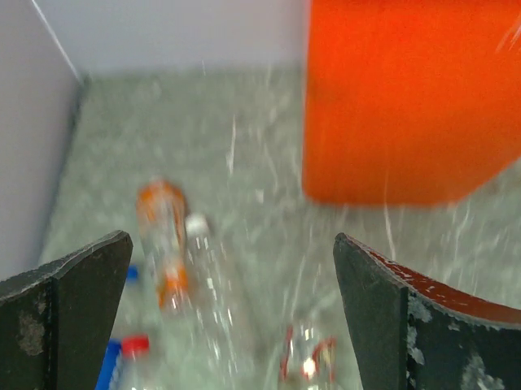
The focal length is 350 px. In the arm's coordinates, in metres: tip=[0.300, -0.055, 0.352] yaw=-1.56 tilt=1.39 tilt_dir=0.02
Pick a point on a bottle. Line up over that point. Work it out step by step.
Bottle: at (161, 203)
Spot straight below the gripper: (254, 338)
Gap right in the image ≈ -0.125 m
Gap up in the image ≈ 0.166 m
Image right, in the arm's axes = (cos(yaw), sin(yaw)) = (cos(-1.56), sin(-1.56)) = (0.011, -1.000)
Image up, in the arm's axes = (-sin(yaw), cos(yaw)) = (1.000, 0.011)
Move = gap right × image right + gap up × image up = -0.125 × (0.011, -1.000) + 0.166 × (1.000, 0.011) = (0.165, 0.127) m
New position = tip + move = (0.300, -0.055) + (0.165, 0.127) = (0.465, 0.072) m
Length of the move = √(0.165² + 0.127²) = 0.208 m
Lined up already (within 0.02 m)? 0.208 ≥ 0.02, so no
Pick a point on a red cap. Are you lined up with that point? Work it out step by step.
Red cap: at (135, 343)
Spot straight below the gripper: (254, 338)
Gap right in the image ≈ -0.139 m
Gap up in the image ≈ -0.010 m
Image right, in the arm's axes = (cos(yaw), sin(yaw)) = (cos(-1.56), sin(-1.56)) = (0.011, -1.000)
Image up, in the arm's axes = (-sin(yaw), cos(yaw)) = (1.000, 0.011)
Move = gap right × image right + gap up × image up = -0.139 × (0.011, -1.000) + (-0.010) × (1.000, 0.011) = (-0.012, 0.139) m
New position = tip + move = (0.300, -0.055) + (-0.012, 0.139) = (0.288, 0.084) m
Length of the move = √((-0.012)² + 0.139²) = 0.140 m
Lined up (within 0.02 m)? 0.140 ≥ 0.02, so no
